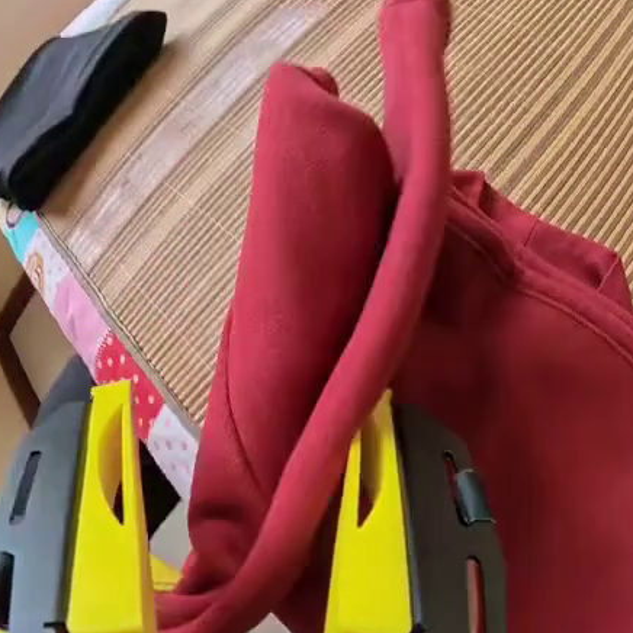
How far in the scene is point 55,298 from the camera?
36.7 centimetres

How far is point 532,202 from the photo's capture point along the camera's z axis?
0.887 feet

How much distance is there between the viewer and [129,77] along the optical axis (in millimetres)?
403

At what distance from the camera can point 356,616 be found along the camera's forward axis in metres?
0.057
